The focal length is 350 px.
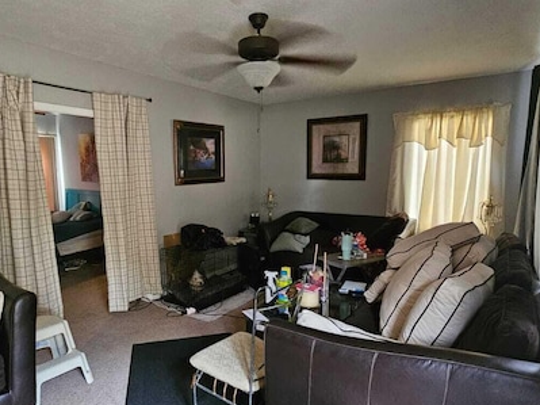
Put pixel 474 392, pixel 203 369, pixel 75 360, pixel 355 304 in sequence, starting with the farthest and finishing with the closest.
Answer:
pixel 355 304
pixel 75 360
pixel 203 369
pixel 474 392

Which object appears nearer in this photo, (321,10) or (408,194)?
(321,10)

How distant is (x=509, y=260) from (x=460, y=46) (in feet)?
6.31

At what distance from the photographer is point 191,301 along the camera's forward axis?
348 cm

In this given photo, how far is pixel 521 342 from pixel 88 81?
142 inches

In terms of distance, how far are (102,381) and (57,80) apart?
97.9 inches

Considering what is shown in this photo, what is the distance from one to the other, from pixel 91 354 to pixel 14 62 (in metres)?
2.35

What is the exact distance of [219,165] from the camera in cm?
476

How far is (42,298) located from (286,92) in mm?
3562

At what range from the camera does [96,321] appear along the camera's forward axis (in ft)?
10.4

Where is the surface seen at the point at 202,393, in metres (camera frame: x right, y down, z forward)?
(-0.44, 1.23, 2.15)

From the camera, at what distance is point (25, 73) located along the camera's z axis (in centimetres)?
280

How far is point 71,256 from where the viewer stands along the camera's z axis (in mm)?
5122

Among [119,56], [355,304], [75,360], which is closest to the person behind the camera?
[75,360]

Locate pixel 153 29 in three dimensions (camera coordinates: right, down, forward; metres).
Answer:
(-0.84, -1.22, 2.56)

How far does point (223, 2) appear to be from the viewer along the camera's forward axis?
216 centimetres

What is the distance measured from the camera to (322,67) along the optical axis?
3.52m

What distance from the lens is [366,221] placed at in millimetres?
4626

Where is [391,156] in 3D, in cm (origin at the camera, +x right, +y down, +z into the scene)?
(149, -55, 454)

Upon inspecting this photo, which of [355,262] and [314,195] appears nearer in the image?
[355,262]

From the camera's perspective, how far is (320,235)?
15.4 feet

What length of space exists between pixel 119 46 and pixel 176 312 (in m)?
2.44

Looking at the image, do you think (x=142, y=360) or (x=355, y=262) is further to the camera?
(x=355, y=262)
